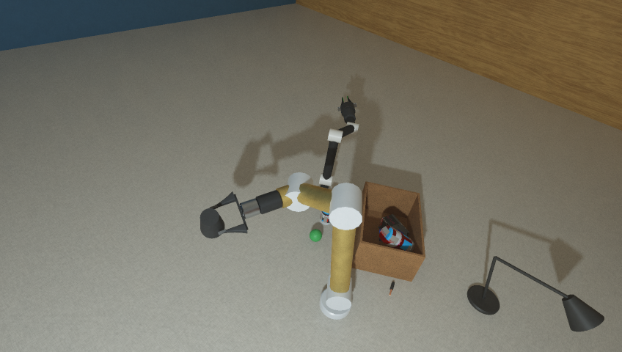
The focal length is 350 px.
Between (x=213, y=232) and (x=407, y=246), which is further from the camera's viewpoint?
(x=407, y=246)

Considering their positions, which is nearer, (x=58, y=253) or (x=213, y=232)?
(x=213, y=232)

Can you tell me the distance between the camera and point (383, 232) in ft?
4.658

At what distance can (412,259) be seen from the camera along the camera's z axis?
1.368 metres

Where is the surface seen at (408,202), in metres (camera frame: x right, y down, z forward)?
(0.469, 0.126, 1.672)

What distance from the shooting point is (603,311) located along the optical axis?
147.2cm

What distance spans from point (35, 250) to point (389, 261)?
1382 mm

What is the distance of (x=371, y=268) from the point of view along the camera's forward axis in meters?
1.451

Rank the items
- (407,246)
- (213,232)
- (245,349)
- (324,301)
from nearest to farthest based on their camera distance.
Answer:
(213,232)
(245,349)
(324,301)
(407,246)

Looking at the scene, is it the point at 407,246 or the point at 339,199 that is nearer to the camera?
the point at 339,199

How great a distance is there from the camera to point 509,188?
204.7 centimetres

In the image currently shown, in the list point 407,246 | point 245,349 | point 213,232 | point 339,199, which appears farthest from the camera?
point 407,246

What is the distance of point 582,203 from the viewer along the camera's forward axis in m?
2.027

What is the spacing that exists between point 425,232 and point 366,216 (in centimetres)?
29.5

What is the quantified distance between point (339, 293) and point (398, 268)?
0.331m

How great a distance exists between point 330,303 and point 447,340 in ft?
1.514

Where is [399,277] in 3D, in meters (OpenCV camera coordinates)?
(0.371, 0.426, 1.454)

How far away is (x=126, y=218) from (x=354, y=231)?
1052 millimetres

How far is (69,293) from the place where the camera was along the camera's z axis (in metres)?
1.229

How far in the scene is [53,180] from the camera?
1.625 m

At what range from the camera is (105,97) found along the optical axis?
221.0cm

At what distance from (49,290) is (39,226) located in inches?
13.04

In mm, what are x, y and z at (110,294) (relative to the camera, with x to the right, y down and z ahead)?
(-721, 426, 1246)
